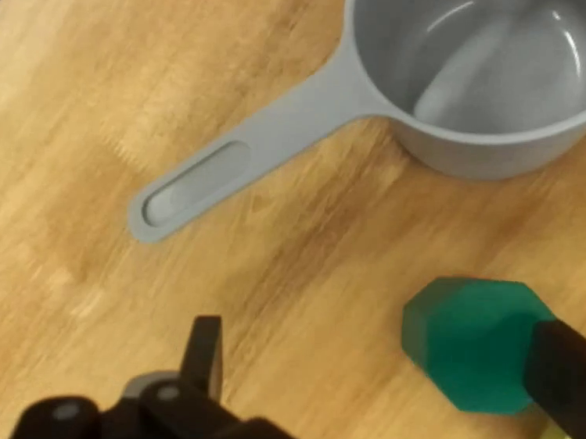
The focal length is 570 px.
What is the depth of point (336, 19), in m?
0.233
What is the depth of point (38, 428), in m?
0.102
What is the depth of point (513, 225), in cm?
20.2
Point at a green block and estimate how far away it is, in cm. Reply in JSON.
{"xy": [471, 316], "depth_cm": 16.1}
